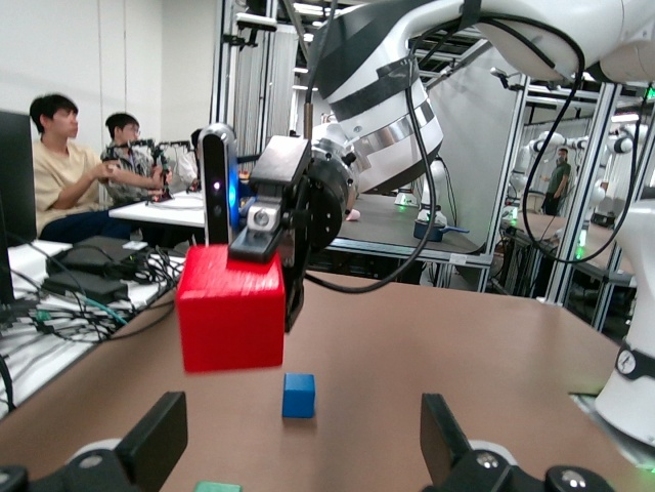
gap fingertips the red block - 10.4 centimetres
